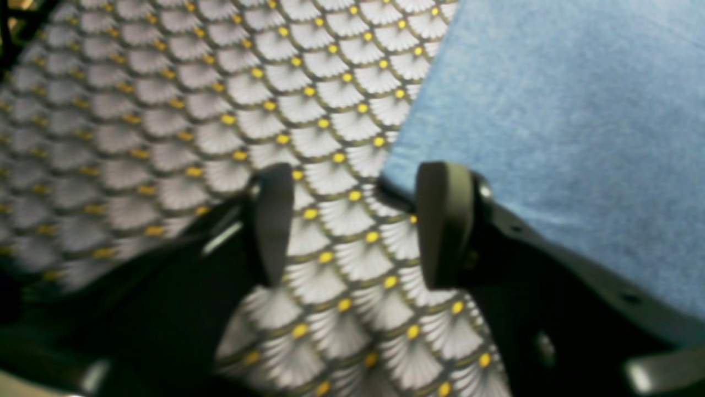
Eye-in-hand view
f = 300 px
Taking depth into account, the surface at x=206, y=47 and the surface at x=655, y=116 are 12.5 inches apart.
The surface at x=78, y=89 and the surface at x=618, y=227 are 14.1 inches apart.
In camera coordinates, the surface at x=471, y=30 has a depth of 8.8 inches.
Looking through the camera, the surface at x=679, y=61 is about 8.6 inches away.
In this image, the depth of the surface at x=78, y=89 is roughly 7.9 inches.
The depth of the surface at x=618, y=227 is 6.9 inches.
The picture puts the surface at x=19, y=143 at a depth of 7.3 inches.
